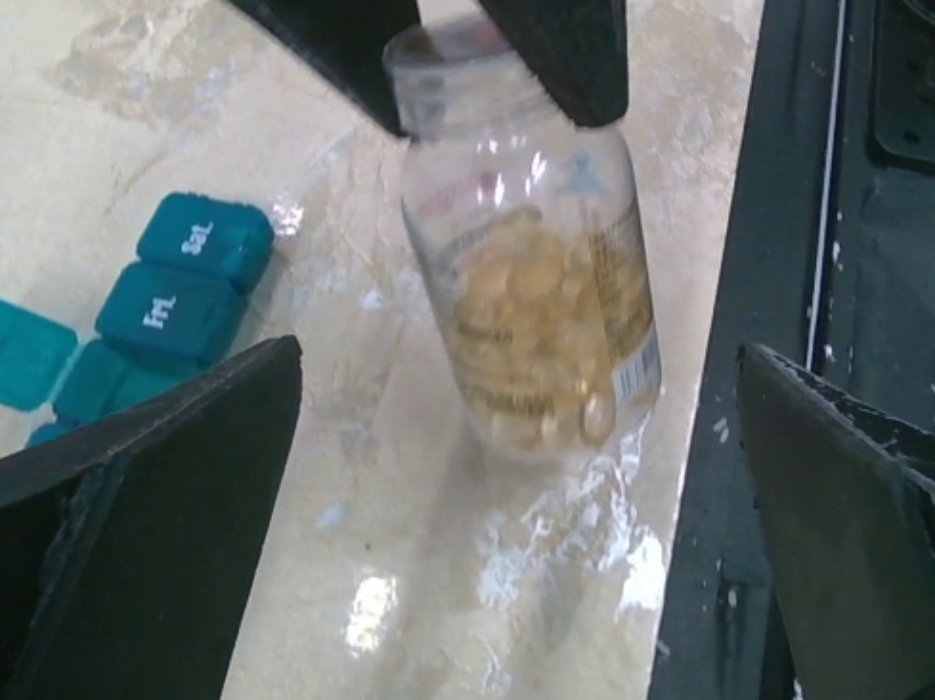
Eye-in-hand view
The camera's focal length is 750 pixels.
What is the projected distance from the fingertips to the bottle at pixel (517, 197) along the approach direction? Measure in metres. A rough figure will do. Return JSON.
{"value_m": 0.02}
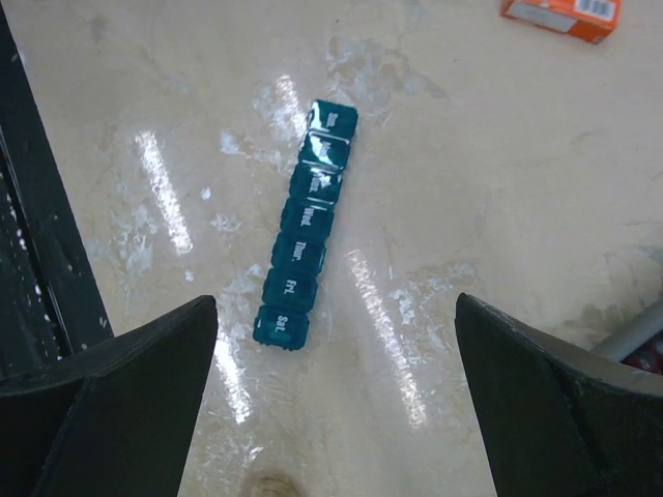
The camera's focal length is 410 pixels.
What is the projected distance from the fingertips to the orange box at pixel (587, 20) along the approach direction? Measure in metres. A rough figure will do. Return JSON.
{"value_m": 0.31}
